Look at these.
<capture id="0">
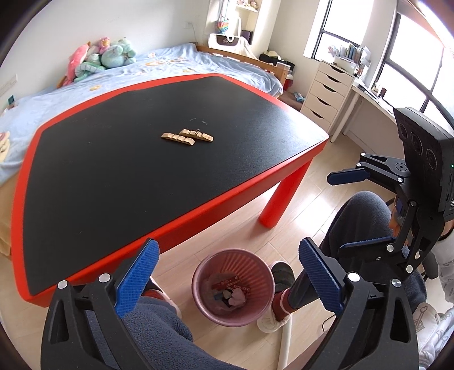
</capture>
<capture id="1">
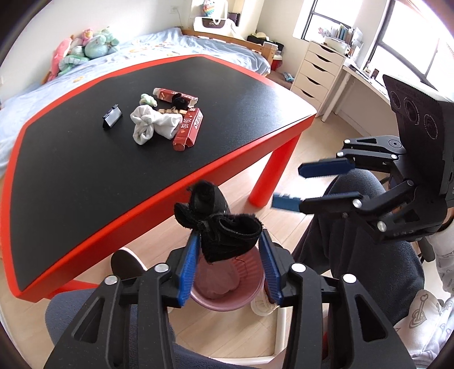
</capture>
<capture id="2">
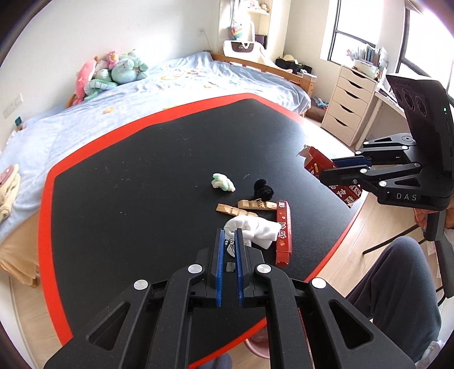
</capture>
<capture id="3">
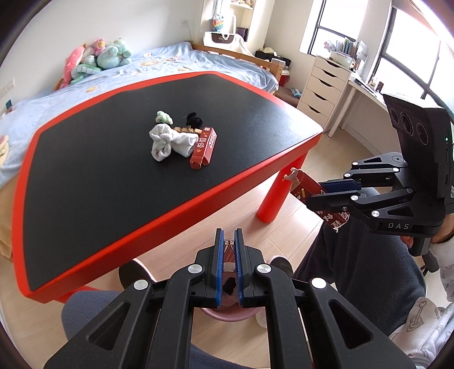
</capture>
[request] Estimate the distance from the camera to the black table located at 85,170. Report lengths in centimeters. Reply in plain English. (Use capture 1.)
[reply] Somewhere near 17.1 cm.
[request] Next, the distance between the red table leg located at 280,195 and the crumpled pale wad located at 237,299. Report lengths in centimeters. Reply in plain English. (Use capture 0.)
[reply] Best guess: 38.1 cm.
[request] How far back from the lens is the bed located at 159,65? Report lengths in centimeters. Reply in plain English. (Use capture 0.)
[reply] That's 85.1 cm.
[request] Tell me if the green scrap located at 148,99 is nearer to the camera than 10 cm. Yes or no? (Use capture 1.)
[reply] No
